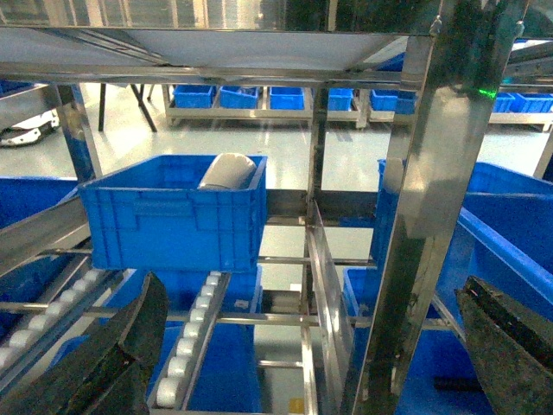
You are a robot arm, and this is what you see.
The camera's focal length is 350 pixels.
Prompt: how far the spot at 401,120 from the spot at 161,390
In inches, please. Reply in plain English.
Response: Straight line: 15.5 in.

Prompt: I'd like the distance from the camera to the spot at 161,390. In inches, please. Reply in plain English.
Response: Its depth is about 16.0 in.

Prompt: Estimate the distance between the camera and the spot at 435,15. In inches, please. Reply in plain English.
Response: About 6.1 in from the camera.

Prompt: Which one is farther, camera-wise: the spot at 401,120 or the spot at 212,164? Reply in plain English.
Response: the spot at 212,164

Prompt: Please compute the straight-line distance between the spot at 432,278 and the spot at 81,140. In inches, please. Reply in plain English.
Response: Straight line: 38.8 in.

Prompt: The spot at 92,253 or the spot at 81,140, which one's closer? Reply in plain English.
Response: It looks like the spot at 92,253 is nearer.

